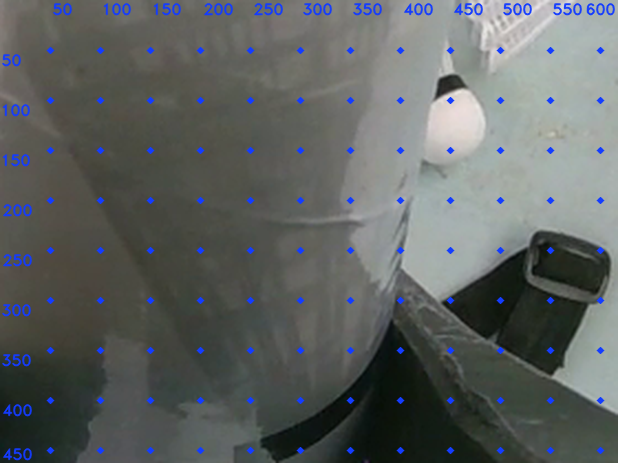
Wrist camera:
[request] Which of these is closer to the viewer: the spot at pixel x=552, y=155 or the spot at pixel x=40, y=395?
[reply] the spot at pixel x=40, y=395
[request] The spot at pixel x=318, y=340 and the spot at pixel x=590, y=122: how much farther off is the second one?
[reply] around 20.2 centimetres
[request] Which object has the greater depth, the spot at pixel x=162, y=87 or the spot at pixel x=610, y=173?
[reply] the spot at pixel x=610, y=173
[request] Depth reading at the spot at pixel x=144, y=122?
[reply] around 7.3 centimetres
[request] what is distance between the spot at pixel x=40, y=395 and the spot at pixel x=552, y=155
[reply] around 23.4 centimetres
